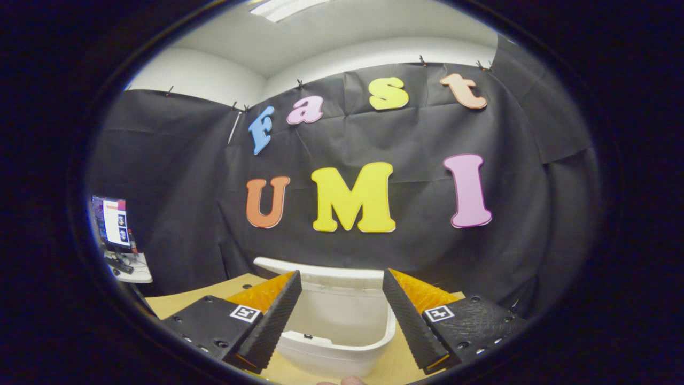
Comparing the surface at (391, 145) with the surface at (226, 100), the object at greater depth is the surface at (226, 100).
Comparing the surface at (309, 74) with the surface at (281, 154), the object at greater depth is the surface at (309, 74).
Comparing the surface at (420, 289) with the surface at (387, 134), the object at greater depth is the surface at (387, 134).
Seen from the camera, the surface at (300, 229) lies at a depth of 737 millimetres.
